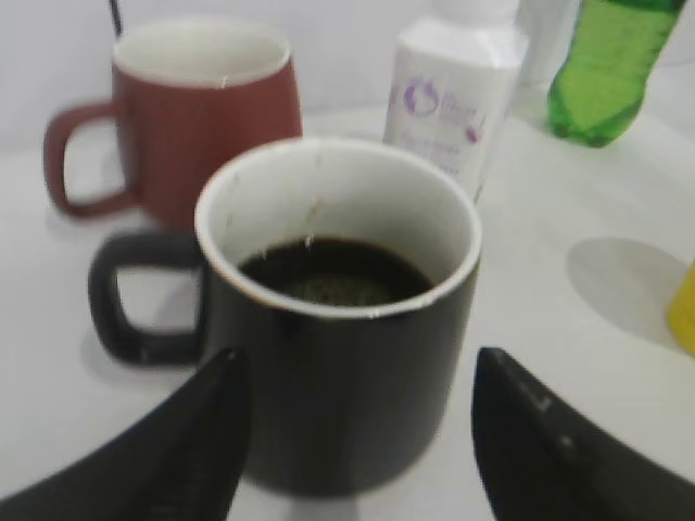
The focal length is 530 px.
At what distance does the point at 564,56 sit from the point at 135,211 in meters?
0.363

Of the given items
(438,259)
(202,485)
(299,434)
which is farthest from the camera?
(438,259)

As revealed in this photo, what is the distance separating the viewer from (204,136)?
226mm

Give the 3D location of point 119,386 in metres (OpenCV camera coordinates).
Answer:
(-0.084, 0.054, 0.198)

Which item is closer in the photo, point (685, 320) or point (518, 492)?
point (518, 492)

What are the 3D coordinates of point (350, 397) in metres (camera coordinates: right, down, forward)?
(0.001, 0.041, 0.140)

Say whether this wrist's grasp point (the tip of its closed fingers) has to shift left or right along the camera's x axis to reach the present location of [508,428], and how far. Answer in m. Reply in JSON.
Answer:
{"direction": "right", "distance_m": 0.026}

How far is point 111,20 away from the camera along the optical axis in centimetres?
29.6

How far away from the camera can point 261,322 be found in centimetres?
13.0

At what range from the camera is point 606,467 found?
0.239 feet

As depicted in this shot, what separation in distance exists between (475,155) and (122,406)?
0.186 meters

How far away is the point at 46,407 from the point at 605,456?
0.184 metres

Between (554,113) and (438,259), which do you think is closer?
(438,259)

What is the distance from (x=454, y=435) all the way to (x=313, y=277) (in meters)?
0.077

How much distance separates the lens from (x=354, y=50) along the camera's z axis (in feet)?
1.212

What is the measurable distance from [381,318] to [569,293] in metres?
0.164

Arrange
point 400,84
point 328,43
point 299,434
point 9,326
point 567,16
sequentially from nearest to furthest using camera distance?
point 299,434
point 9,326
point 400,84
point 328,43
point 567,16

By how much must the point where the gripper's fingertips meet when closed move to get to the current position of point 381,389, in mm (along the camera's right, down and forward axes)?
(6, 4, 21)

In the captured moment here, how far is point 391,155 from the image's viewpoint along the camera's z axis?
17.9 cm

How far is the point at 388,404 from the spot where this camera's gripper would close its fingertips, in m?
0.030

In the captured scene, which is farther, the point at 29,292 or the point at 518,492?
the point at 29,292

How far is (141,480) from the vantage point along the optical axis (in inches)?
2.73

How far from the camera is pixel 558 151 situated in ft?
1.191

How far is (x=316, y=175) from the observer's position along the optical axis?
186mm

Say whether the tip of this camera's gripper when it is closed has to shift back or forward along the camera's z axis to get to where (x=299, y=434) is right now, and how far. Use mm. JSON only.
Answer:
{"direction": "forward", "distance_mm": 30}

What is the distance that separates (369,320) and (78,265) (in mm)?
175

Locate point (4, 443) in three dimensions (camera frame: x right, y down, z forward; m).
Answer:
(-0.114, 0.067, 0.178)
